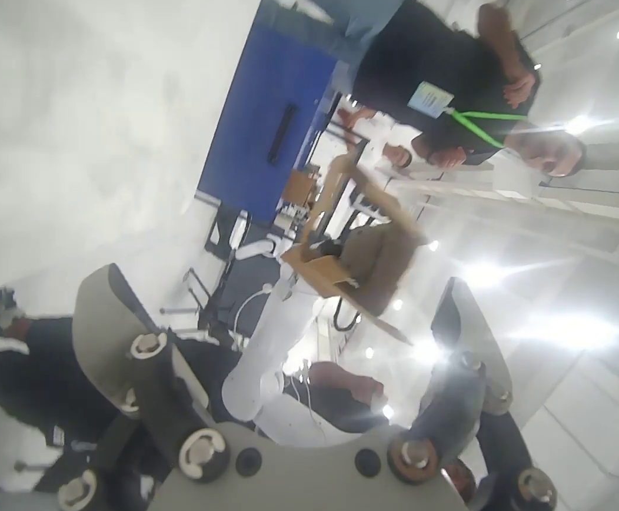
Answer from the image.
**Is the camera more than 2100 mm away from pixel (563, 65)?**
yes

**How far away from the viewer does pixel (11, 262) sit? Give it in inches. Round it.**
9

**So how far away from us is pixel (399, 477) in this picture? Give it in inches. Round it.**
2

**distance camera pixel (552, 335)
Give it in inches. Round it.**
174

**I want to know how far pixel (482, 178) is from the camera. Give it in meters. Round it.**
6.12

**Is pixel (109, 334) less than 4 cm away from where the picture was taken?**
no

